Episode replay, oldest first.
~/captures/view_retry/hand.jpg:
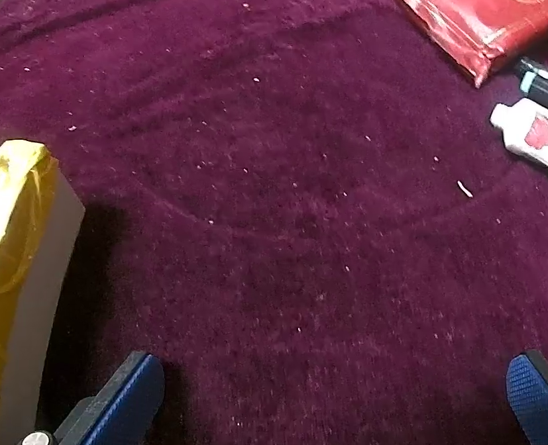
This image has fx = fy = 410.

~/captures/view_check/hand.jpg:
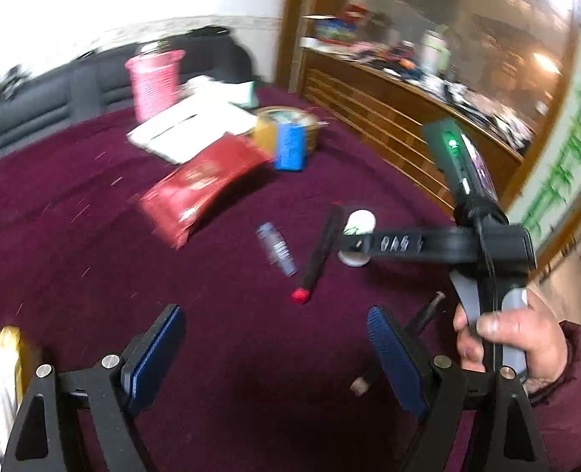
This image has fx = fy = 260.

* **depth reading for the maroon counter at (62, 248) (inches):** 8.4
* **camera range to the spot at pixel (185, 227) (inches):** 10.0
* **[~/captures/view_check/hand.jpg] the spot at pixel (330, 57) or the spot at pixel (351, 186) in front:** spot at pixel (351, 186)
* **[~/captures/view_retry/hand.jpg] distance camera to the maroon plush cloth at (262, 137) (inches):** 6.6
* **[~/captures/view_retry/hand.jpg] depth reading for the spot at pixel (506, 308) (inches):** 4.4
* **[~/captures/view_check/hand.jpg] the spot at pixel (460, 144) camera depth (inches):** 5.3
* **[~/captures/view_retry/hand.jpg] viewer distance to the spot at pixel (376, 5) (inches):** 9.1
